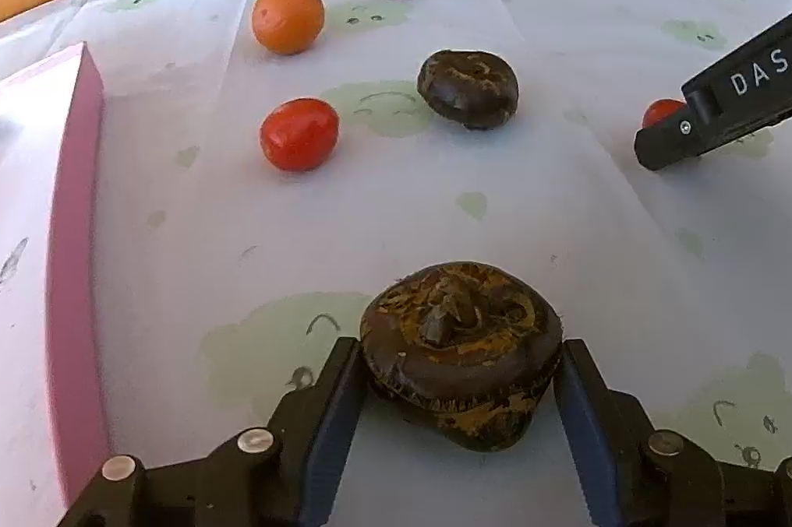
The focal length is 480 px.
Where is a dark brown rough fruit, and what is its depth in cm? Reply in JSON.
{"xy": [460, 342], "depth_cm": 10.1}
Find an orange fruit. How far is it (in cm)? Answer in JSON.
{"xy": [287, 19], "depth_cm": 21.0}
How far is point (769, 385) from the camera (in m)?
0.127
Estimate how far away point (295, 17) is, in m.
0.212
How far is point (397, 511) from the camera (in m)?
0.100
